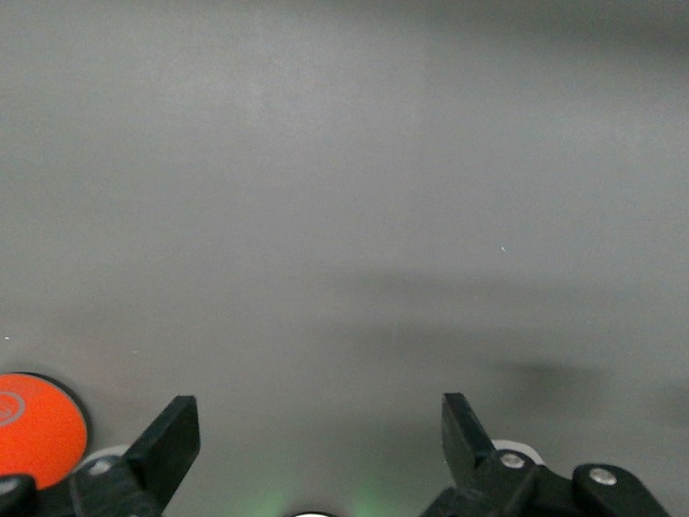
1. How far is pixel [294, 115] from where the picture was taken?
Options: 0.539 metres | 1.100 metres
0.539 metres
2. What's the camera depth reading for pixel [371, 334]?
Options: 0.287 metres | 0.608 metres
0.608 metres
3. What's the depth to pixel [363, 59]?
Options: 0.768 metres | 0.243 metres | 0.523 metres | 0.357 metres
0.523 metres
